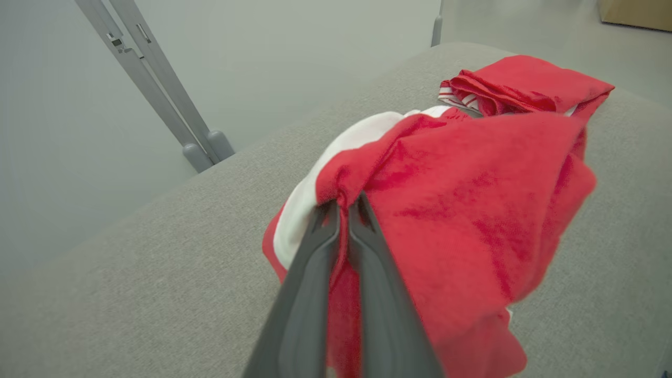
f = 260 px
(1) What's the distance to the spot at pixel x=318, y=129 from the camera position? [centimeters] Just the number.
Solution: 40.1
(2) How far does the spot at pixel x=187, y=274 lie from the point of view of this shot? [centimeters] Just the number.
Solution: 25.9
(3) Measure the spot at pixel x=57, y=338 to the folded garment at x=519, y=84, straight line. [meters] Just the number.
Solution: 0.627
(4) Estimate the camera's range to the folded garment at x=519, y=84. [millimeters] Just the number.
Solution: 360
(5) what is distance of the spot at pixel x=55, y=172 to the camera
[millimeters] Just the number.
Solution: 480
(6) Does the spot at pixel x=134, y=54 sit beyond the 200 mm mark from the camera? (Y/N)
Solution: Y
